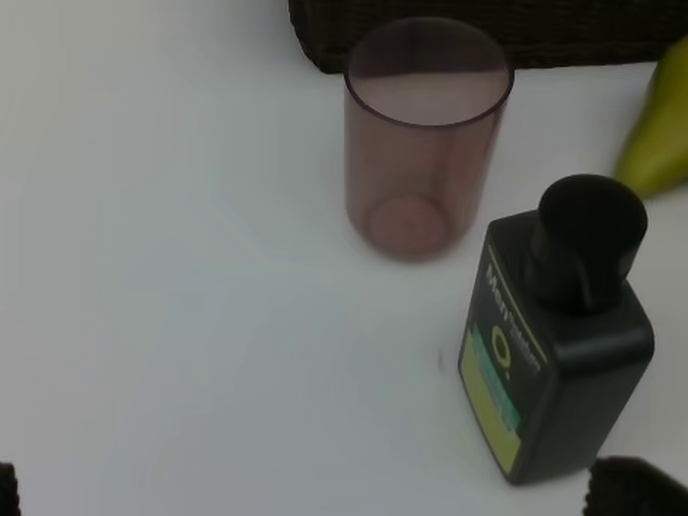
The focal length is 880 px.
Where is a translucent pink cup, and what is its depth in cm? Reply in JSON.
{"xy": [427, 137], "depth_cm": 33.7}
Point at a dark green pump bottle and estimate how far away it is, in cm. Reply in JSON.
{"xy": [556, 334], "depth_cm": 27.0}
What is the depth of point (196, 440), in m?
0.363
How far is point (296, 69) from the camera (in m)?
0.491
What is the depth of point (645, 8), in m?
0.441
